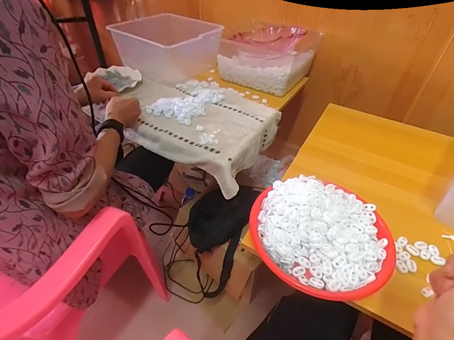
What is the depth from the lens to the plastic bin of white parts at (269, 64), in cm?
94.2
